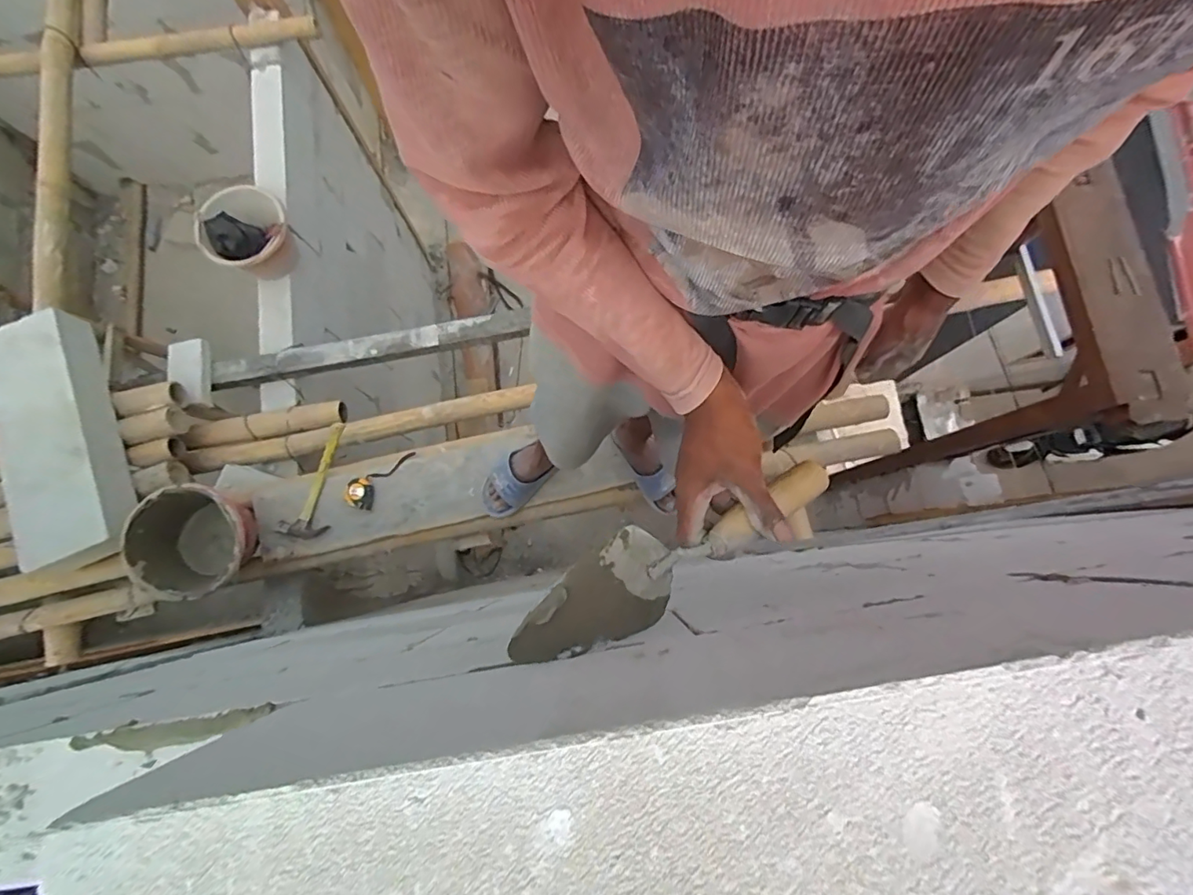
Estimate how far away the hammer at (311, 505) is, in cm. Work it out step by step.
Opposite edges: (344, 424), (283, 534)
True size across the view: about 30.9 cm
Size in pixels = sqrt((344 - 283)^2 + (534 - 424)^2) = 126 px
Focal length: about 530 px
Distance = focal length * true size / size in pixels = 530 * 30.9 / 126 = 130.0 cm
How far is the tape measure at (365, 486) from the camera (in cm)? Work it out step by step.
Opposite edges: (409, 451), (360, 510)
True size across the view: about 18.6 cm
Size in pixels = sqrt((409 - 360)^2 + (510 - 451)^2) = 77 px
Distance = focal length * true size / size in pixels = 530 * 18.6 / 77 = 128.0 cm
